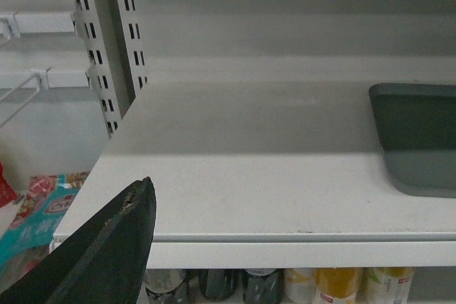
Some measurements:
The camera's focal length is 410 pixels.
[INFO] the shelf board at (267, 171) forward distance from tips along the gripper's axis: 30 cm
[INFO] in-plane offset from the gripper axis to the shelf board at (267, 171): left: 2 cm and down: 25 cm
